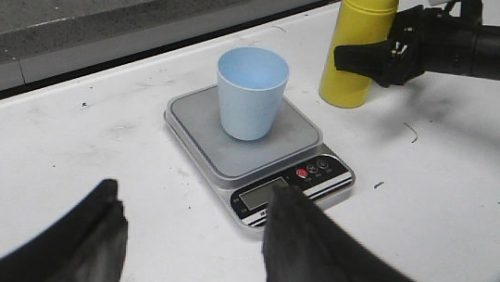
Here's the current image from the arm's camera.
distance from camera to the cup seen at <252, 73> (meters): 0.51
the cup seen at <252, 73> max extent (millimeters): 100
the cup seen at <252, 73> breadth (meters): 0.07
